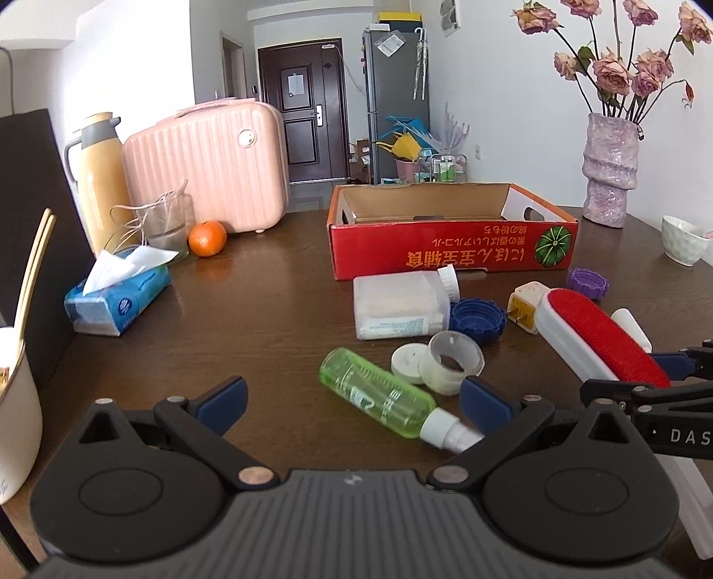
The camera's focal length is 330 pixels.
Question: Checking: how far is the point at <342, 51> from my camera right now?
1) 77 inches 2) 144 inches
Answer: 2) 144 inches

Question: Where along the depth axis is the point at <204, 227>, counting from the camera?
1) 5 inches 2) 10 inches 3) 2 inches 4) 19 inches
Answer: 4) 19 inches

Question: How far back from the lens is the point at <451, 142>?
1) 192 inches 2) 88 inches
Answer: 2) 88 inches

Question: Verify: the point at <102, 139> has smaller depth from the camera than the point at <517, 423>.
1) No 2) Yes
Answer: 1) No

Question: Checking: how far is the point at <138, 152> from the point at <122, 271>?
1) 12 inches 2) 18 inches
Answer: 1) 12 inches

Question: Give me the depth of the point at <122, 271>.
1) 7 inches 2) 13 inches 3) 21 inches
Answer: 2) 13 inches

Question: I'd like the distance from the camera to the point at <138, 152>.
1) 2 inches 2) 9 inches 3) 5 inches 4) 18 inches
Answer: 4) 18 inches

